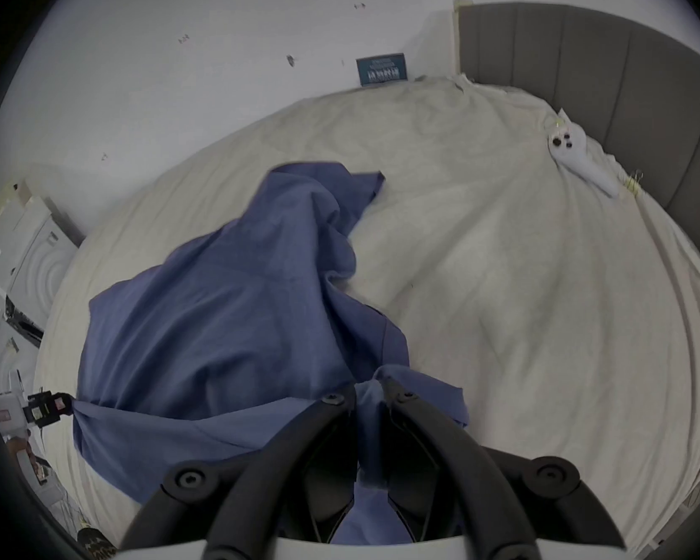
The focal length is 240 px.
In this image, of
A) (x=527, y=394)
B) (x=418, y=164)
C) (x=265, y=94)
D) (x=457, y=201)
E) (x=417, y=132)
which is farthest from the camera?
(x=265, y=94)

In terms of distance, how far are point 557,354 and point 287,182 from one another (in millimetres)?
294

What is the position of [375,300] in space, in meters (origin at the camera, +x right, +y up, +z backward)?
(0.020, -0.016, -0.186)

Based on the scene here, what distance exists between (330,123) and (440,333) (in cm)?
47.3

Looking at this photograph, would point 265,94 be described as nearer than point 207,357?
No

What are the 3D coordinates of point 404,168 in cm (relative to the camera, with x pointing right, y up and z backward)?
(6.7, 14.0, -27.2)

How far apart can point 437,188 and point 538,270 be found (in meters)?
0.137

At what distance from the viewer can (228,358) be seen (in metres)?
0.177

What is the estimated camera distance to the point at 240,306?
0.684 ft

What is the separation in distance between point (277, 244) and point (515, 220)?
0.236m

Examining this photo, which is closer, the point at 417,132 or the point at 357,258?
the point at 357,258

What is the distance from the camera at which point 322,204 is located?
22.2cm

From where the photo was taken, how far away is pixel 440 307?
0.170 m

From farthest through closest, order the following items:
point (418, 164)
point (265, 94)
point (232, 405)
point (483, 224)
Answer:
point (265, 94)
point (418, 164)
point (483, 224)
point (232, 405)

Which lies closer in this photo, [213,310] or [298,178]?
[213,310]

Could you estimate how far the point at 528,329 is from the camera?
141mm

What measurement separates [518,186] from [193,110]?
3.475 feet

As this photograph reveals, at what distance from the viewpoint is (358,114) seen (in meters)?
0.437

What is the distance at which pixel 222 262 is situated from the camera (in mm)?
247

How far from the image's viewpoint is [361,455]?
0.085 metres

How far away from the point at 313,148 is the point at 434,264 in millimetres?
311

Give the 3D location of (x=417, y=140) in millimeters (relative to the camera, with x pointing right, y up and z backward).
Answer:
(97, 209, -308)

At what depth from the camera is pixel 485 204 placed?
208 millimetres
